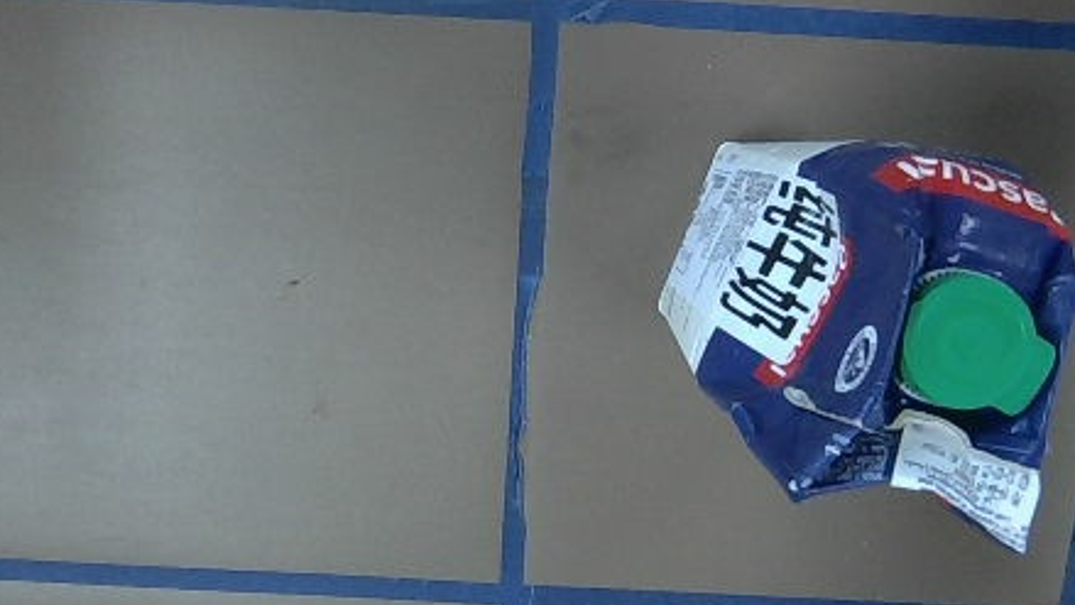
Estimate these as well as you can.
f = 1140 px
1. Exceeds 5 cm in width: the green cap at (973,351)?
No
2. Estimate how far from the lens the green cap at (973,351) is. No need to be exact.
The camera is separated from the green cap at (973,351) by 0.26 m.
